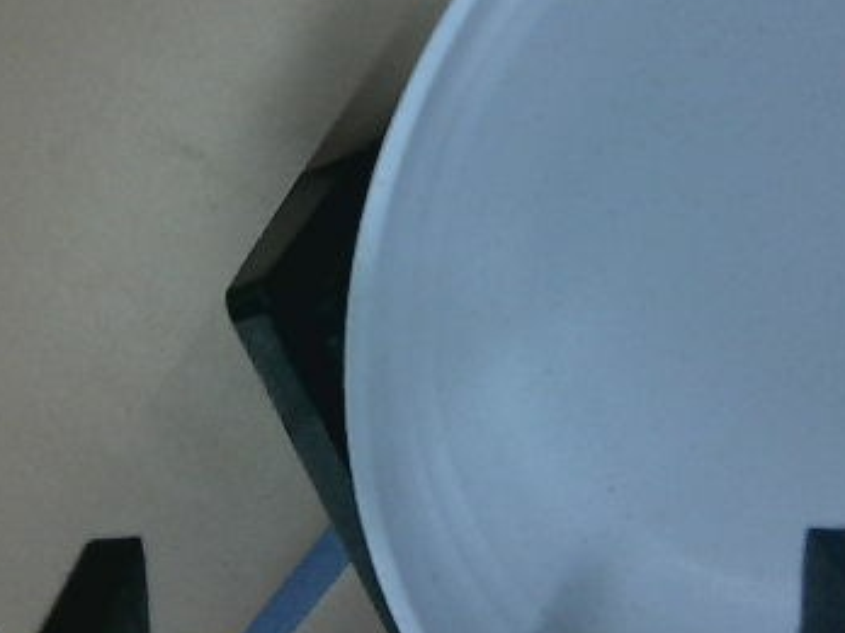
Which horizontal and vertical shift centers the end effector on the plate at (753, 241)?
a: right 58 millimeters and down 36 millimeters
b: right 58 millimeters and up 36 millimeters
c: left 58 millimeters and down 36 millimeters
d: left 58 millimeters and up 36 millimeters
b
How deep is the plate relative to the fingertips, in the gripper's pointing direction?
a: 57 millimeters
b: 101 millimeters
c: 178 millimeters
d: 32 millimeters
a
